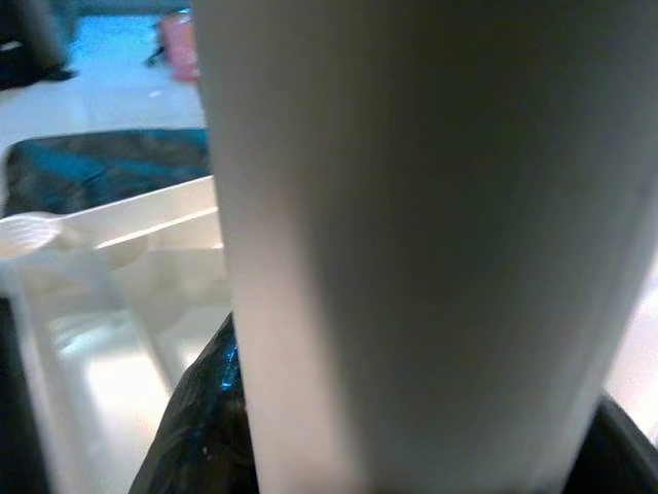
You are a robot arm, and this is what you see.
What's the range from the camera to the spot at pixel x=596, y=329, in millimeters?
63 millimeters
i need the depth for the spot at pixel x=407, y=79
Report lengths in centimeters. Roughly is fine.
4 centimeters
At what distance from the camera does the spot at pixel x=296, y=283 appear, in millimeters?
56 millimeters
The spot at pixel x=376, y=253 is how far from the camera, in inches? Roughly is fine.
2 inches
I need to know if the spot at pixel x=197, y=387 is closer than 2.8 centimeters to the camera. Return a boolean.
false
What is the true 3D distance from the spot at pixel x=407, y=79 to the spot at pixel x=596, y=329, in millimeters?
49 millimeters
